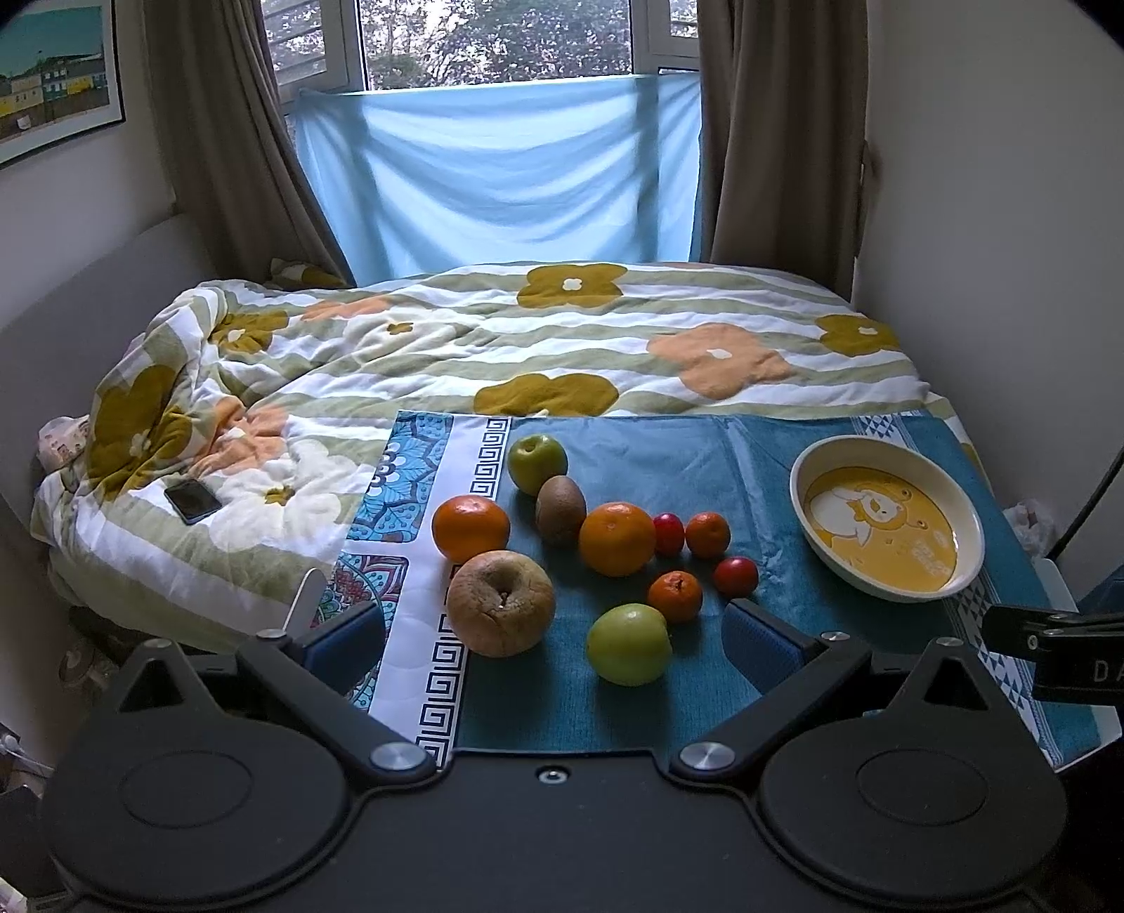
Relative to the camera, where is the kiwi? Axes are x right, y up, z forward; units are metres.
(0.007, -0.017, 0.413)
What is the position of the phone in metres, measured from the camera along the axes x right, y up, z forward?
(-0.663, -0.017, 0.792)
